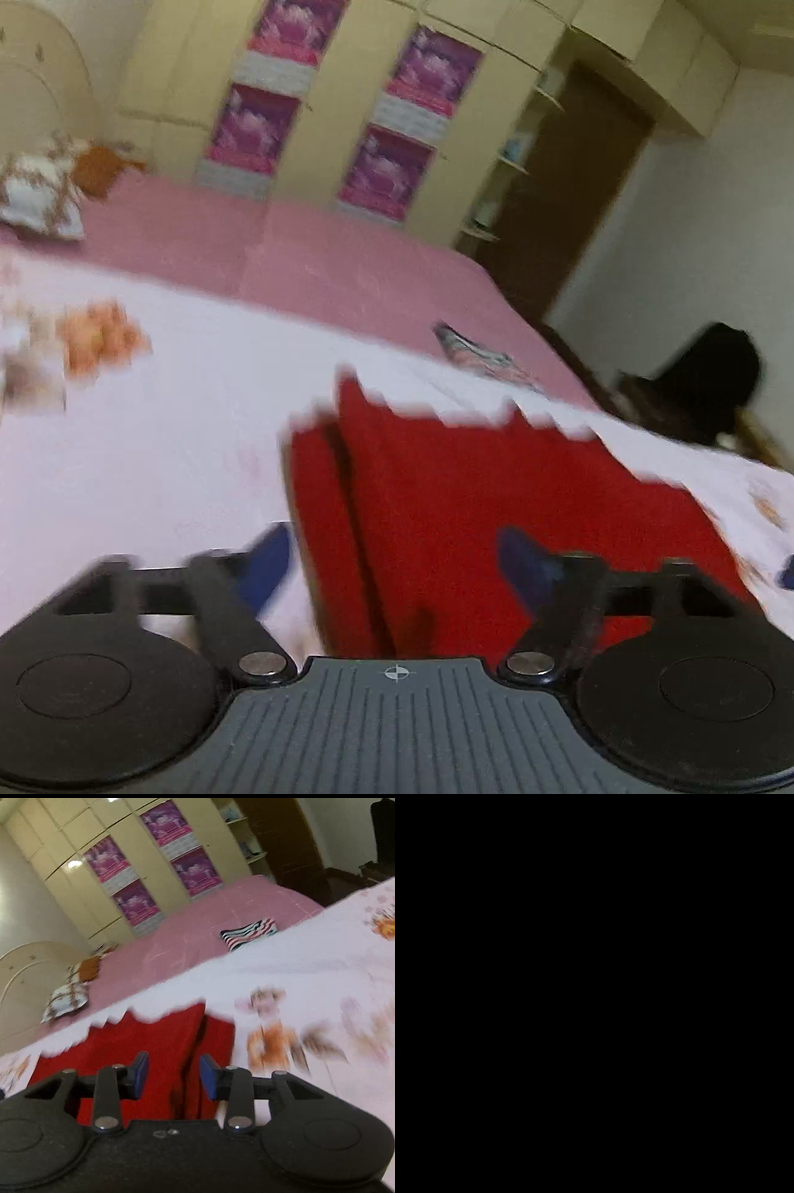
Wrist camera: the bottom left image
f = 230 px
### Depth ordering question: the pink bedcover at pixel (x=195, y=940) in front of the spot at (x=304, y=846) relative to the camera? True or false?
True

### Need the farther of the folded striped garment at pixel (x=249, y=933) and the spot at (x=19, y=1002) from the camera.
The spot at (x=19, y=1002)

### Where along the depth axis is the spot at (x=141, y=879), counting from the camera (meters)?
Approx. 2.14 m

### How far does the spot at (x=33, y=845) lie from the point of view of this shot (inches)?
Approx. 65 in

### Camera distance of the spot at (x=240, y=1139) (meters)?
Approx. 0.05 m

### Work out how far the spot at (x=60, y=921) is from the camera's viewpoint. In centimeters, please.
Approx. 210 cm

